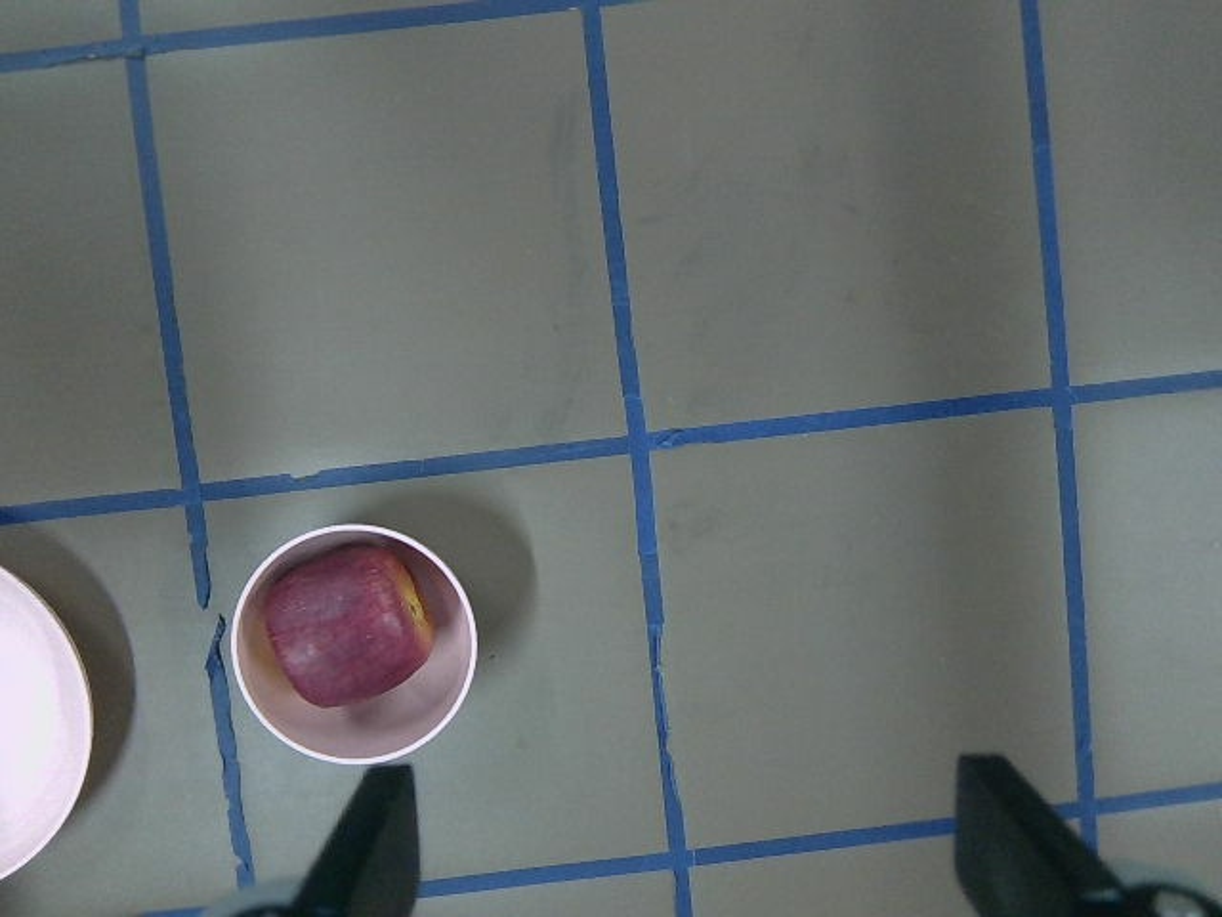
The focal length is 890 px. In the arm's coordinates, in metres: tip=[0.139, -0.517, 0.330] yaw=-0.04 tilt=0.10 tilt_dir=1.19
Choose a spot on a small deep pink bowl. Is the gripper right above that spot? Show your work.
Small deep pink bowl: at (375, 730)
Where the gripper would land: (622, 563)
Gap right in the image ≈ -0.132 m
Gap up in the image ≈ -0.082 m
Image right, in the arm's axes = (cos(yaw), sin(yaw)) = (cos(-0.04), sin(-0.04)) = (0.999, -0.040)
Image up, in the arm's axes = (-sin(yaw), cos(yaw)) = (0.040, 0.999)
Move = gap right × image right + gap up × image up = -0.132 × (0.999, -0.040) + (-0.082) × (0.040, 0.999) = (-0.135, -0.077) m
Target = tip + move = (0.139, -0.517) + (-0.135, -0.077) = (0.004, -0.594) m
Length of the move = √((-0.135)² + (-0.077)²) = 0.155 m
Lined up (within 0.02 m)? 0.155 ≥ 0.02, so no
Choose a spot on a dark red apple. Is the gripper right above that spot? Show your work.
Dark red apple: at (350, 629)
Where the gripper would land: (622, 563)
Gap right in the image ≈ -0.134 m
Gap up in the image ≈ -0.022 m
Image right, in the arm's axes = (cos(yaw), sin(yaw)) = (cos(-0.04), sin(-0.04)) = (0.999, -0.040)
Image up, in the arm's axes = (-sin(yaw), cos(yaw)) = (0.040, 0.999)
Move = gap right × image right + gap up × image up = -0.134 × (0.999, -0.040) + (-0.022) × (0.040, 0.999) = (-0.135, -0.017) m
Target = tip + move = (0.139, -0.517) + (-0.135, -0.017) = (0.004, -0.534) m
Length of the move = √((-0.135)² + (-0.017)²) = 0.136 m
Lined up (within 0.02 m)? 0.136 ≥ 0.02, so no
